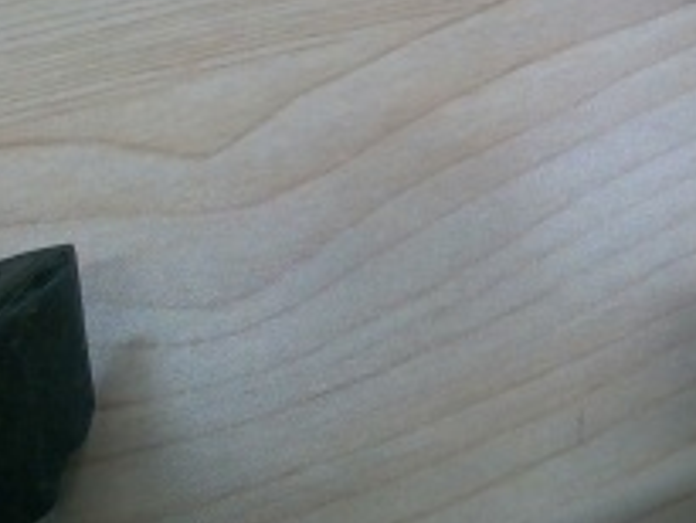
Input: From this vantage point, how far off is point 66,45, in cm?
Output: 12.6 cm
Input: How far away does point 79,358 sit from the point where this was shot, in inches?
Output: 3.3 in
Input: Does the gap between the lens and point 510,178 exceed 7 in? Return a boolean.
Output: false
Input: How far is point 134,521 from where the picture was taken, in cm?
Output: 9.6 cm
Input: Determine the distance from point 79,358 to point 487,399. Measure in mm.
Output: 53 mm
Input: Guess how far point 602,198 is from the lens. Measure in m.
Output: 0.113 m
